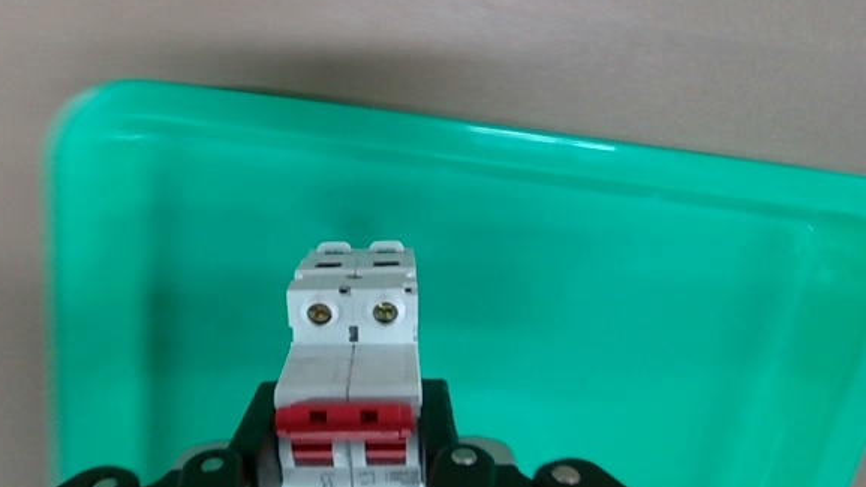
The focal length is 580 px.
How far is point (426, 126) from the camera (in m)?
0.204
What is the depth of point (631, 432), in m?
0.265
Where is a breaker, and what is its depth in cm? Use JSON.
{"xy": [348, 399], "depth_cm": 13.8}
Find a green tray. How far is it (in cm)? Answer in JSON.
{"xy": [642, 310], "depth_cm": 24.9}
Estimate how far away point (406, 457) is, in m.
0.138
